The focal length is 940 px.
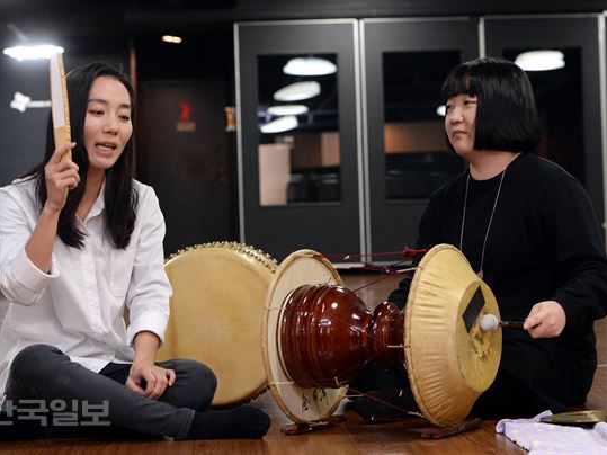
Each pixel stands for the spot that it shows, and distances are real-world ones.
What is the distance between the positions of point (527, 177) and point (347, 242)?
6.29m

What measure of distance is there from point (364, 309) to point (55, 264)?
2.57 ft

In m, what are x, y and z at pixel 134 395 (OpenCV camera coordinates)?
(-0.41, 0.40, 2.27)

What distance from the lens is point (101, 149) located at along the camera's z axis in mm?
2444

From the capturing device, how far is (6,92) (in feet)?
34.6

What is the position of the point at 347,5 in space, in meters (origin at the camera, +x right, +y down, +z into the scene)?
(0.41, -2.07, 8.77)

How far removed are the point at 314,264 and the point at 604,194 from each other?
22.7ft

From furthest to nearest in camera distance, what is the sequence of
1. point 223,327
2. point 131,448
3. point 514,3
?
point 514,3 > point 223,327 > point 131,448

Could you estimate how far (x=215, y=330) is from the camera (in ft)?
9.21

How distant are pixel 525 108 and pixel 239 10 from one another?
21.3ft

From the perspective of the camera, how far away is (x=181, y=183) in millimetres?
10913

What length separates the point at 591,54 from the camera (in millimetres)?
8839

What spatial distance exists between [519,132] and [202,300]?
1.05m

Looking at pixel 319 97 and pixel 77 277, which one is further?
pixel 319 97

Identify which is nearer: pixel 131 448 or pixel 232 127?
pixel 131 448

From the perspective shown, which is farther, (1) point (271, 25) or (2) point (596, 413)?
(1) point (271, 25)

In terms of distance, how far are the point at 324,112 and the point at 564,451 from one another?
699 cm

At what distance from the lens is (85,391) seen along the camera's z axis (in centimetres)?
226

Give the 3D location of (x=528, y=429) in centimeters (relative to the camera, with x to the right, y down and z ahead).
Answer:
(54, 49, 226)

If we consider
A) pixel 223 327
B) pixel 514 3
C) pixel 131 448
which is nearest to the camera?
pixel 131 448

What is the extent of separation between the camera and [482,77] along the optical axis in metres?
2.62

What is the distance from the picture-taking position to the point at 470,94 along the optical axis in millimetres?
2624

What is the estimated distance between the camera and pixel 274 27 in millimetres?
8827
